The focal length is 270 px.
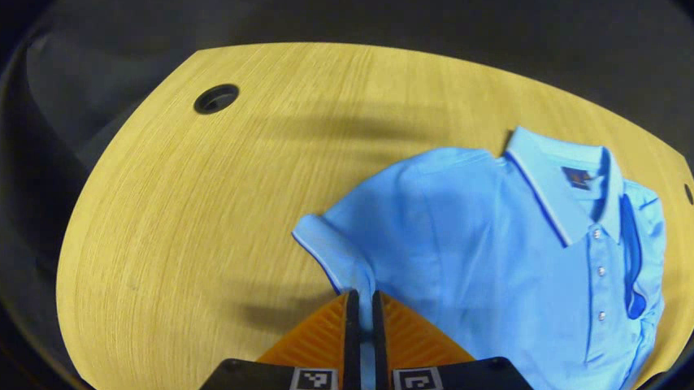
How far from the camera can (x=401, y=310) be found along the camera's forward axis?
0.381 ft

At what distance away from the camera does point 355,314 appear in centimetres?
11.3

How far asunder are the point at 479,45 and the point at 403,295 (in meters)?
0.31

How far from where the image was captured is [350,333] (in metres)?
0.10

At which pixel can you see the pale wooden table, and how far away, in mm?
[187,218], 172 mm

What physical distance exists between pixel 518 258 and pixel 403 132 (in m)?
0.14

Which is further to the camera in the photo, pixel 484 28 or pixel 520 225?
pixel 484 28

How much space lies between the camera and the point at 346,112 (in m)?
0.22

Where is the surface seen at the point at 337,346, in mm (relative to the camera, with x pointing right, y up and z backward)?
(-5, -68, -87)

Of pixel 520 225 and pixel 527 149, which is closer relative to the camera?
pixel 520 225

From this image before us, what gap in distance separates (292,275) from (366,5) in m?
0.30

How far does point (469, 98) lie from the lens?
0.23m

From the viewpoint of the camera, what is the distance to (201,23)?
9.40 inches

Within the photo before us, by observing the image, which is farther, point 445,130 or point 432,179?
point 445,130

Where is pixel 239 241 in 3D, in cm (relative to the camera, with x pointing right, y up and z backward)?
(-7.4, -3.6, -16.4)

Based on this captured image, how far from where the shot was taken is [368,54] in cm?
26.8

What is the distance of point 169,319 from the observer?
0.13 meters

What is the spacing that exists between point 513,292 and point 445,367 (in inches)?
4.23
